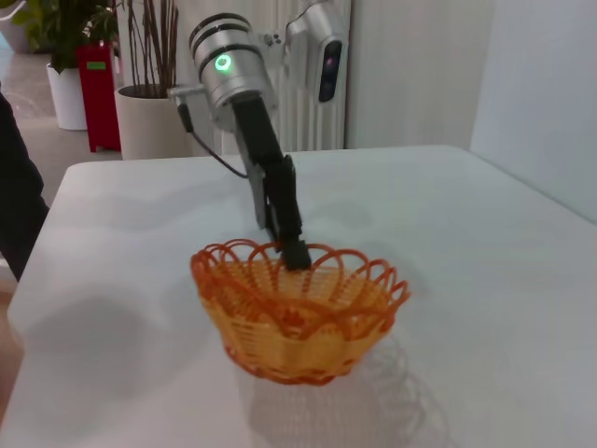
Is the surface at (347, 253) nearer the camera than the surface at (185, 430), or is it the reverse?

The surface at (185, 430)

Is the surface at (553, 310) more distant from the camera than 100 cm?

Nope

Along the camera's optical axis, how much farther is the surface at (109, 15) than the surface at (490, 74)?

256.8 cm

